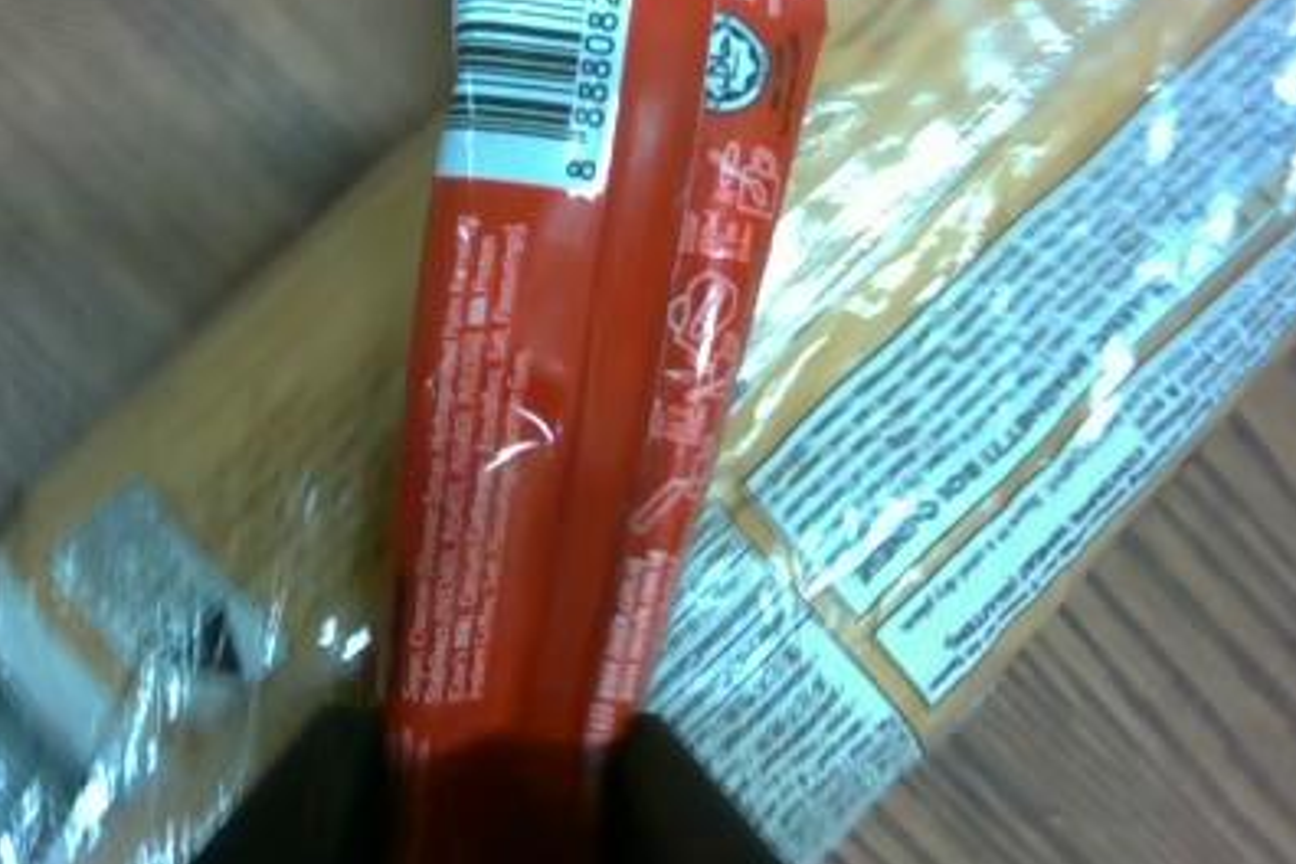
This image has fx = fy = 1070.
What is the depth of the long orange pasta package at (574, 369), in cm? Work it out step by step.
Actual span ≈ 2.4 cm
Edges: (410, 353), (729, 385)
Span in pixels = √((729 - 410)² + (385 - 353)²) = 321 px
Distance = focal length · actual span / span in pixels = 1070 · 2.4 / 321 = 8.0 cm
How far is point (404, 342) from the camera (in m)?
0.096
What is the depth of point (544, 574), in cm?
8.2
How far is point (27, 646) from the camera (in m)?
0.093
